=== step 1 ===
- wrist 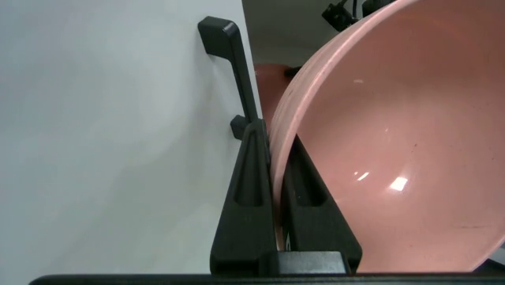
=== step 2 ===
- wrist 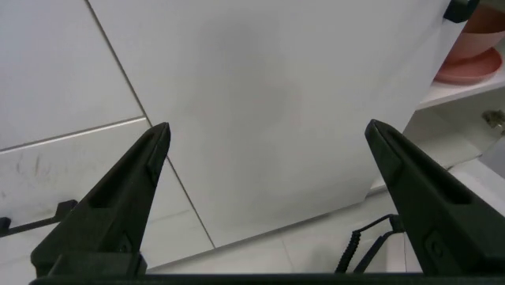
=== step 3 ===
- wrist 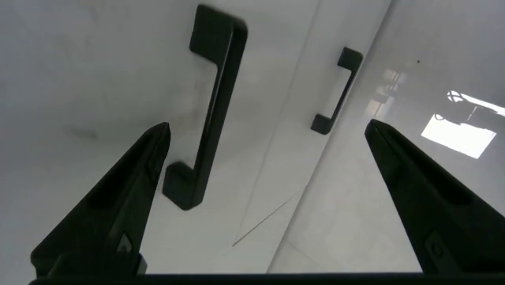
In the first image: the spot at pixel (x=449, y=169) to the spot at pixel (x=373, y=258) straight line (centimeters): 7.5
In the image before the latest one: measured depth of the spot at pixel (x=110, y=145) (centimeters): 27.8
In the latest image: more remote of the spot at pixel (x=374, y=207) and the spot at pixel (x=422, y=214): spot at pixel (x=374, y=207)
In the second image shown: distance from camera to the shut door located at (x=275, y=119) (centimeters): 31.9
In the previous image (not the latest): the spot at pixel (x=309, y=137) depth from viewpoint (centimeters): 37.0
